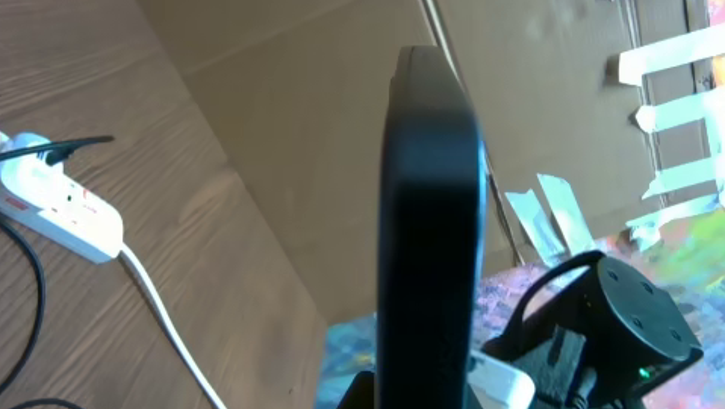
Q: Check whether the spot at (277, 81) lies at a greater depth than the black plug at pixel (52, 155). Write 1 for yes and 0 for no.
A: 1
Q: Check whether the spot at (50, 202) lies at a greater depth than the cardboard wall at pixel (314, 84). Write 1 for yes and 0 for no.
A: 0
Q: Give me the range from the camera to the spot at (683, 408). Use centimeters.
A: 117.4 cm
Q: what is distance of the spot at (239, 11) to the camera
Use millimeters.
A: 832 mm
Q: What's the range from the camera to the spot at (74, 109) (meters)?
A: 0.599 m
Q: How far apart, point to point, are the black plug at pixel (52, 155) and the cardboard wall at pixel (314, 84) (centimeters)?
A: 49.1 cm
